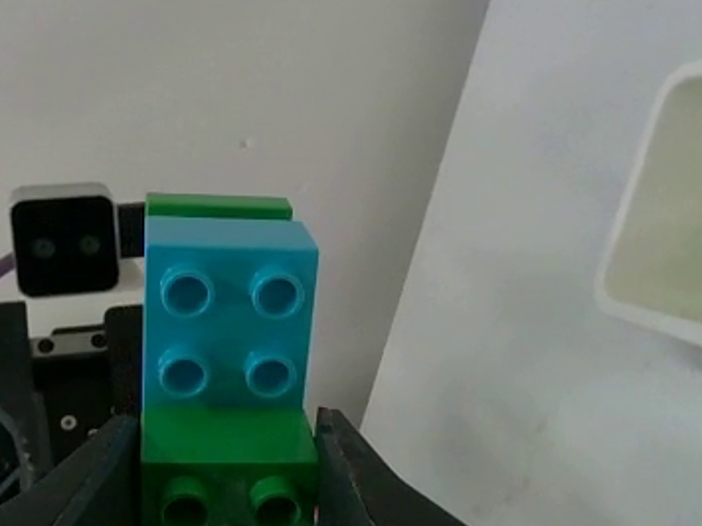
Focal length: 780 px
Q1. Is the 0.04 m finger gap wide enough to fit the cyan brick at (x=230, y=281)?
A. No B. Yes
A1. B

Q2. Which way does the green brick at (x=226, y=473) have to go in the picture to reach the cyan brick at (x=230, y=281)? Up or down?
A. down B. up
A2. B

